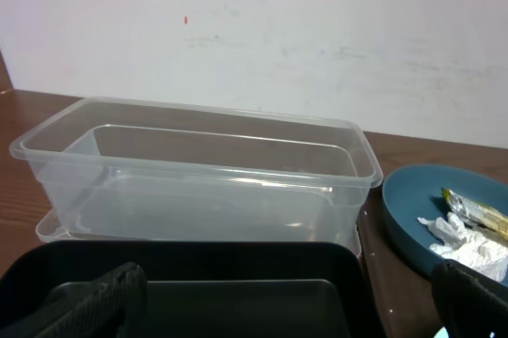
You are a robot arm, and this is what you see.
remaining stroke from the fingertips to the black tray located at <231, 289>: 125 mm
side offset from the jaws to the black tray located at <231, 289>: left 49 mm
